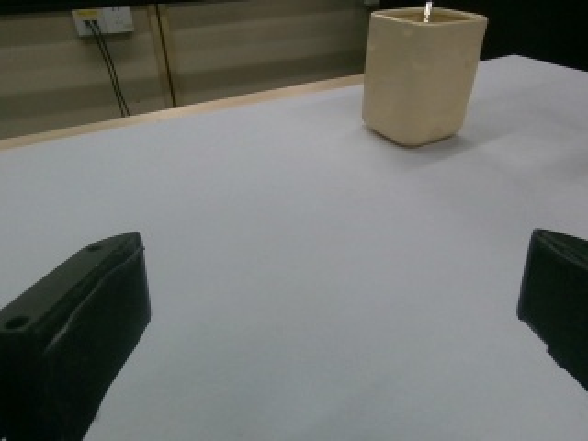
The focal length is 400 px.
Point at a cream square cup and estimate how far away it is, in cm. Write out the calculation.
Location: (421, 54)
Endpoints: (411, 146), (428, 22)
Size in the image = √((428 − 411)² + (146 − 22)²) = 125 px
Actual size ≈ 10.4 cm
Depth = focal length × actual size / size in the image = 400 × 10.4 / 125 = 33.3 cm
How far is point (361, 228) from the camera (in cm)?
27.5
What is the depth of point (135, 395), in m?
0.18
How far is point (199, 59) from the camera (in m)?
1.49
